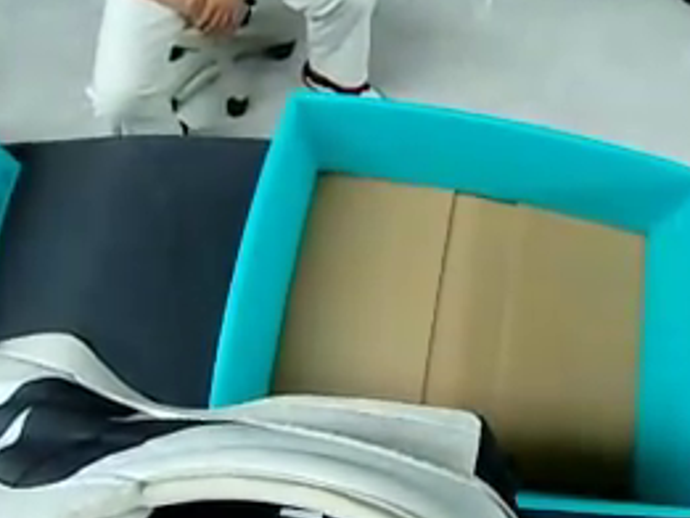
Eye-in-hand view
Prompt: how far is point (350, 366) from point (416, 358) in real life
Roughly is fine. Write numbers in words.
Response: Six centimetres

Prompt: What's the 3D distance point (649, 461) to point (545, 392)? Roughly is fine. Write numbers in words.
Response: Twelve centimetres

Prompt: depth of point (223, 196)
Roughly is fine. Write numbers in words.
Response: Fifty-nine centimetres

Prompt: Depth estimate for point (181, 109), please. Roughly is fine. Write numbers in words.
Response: One hundred fifty-seven centimetres

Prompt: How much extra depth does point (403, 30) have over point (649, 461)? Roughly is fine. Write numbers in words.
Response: One hundred twenty-one centimetres

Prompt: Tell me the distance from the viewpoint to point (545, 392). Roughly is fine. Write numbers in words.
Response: Forty-eight centimetres

